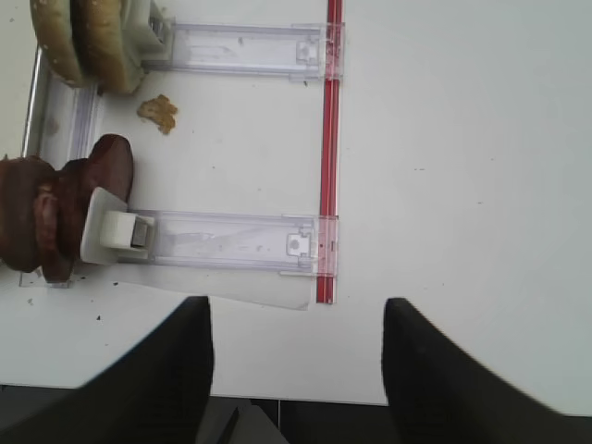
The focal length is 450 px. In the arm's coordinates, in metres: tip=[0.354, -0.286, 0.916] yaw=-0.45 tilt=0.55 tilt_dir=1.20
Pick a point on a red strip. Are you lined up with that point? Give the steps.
Red strip: pixel (326, 284)
Going straight down, the gripper lands at: (307, 306)
Error right in the image ≈ 0.011 m
Error up in the image ≈ 0.013 m
Image right, in the arm's axes = (cos(yaw), sin(yaw)) = (cos(-0.45), sin(-0.45)) = (0.900, -0.435)
Image up, in the arm's axes = (-sin(yaw), cos(yaw)) = (0.435, 0.900)
Move = error right × image right + error up × image up = 0.011 × (0.900, -0.435) + 0.013 × (0.435, 0.900) = (0.016, 0.007) m
New position = tip + move = (0.354, -0.286) + (0.016, 0.007) = (0.370, -0.279) m
Length of the move = √(0.016² + 0.007²) = 0.017 m
Lined up (within 0.02 m)? 0.017 < 0.02, so yes
